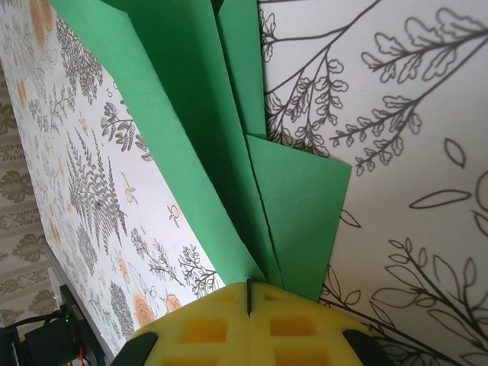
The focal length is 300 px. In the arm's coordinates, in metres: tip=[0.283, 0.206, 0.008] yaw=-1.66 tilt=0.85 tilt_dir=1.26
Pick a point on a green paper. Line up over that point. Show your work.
Green paper: at (206, 137)
Spot straight below the gripper: (256, 292)
Offset right in the image ≈ -0.011 m
Offset up in the image ≈ 0.049 m
Image right, in the arm's axes = (cos(yaw), sin(yaw)) = (cos(-1.66), sin(-1.66)) = (-0.089, -0.996)
Image up, in the arm's axes = (-sin(yaw), cos(yaw)) = (0.996, -0.089)
Move = offset right · image right + offset up · image up = -0.011 · (-0.089, -0.996) + 0.049 · (0.996, -0.089) = (0.050, 0.007) m
Goal = tip + move = (0.283, 0.206) + (0.050, 0.007) = (0.333, 0.213) m
Distance to move = √(0.050² + 0.007²) = 0.050 m
Already lined up (within 0.02 m)? 0.050 ≥ 0.02, so no
